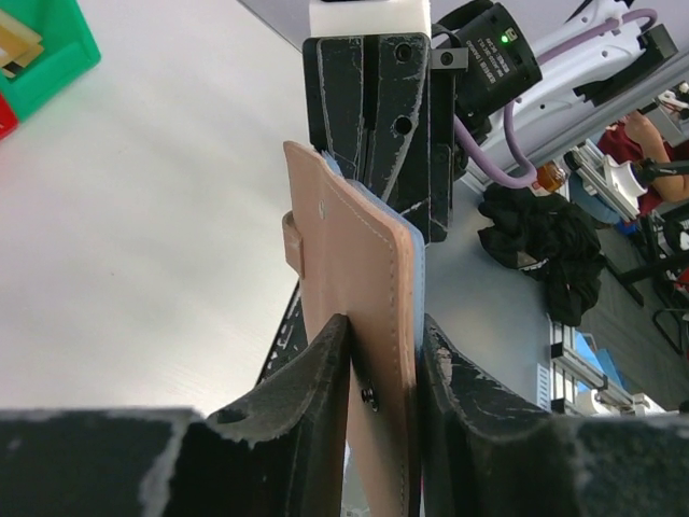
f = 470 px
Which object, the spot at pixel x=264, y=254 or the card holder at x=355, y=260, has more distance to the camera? I'd go with the spot at pixel x=264, y=254.
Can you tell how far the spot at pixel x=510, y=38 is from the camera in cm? 26.4 centimetres, roughly.
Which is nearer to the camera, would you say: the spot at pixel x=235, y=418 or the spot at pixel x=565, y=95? Looks like the spot at pixel x=235, y=418.
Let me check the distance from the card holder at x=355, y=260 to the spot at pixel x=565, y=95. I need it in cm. approx 42.7 centimetres
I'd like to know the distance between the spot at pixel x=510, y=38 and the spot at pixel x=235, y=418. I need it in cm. Somewhere around 27.1 centimetres.
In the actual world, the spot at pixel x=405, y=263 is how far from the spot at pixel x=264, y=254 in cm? About 47.6 centimetres apart.
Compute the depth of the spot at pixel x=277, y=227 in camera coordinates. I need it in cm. Roughly 59.2 centimetres from the viewpoint.
